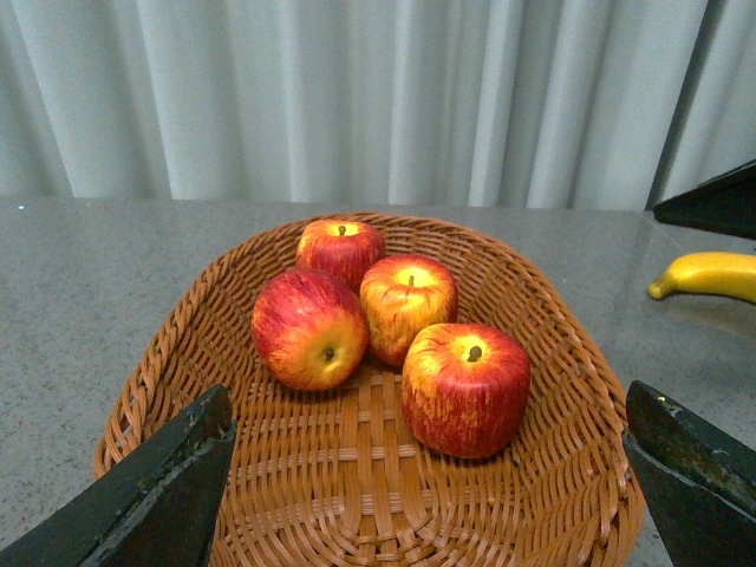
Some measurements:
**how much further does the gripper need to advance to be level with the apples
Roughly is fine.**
approximately 100 mm

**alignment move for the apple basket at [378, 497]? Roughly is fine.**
left by 8 mm, down by 142 mm

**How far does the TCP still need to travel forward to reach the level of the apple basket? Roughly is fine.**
approximately 77 mm

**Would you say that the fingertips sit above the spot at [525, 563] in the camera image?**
yes

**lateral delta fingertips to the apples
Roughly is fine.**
right by 35 mm

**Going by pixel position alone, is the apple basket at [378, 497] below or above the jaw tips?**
below

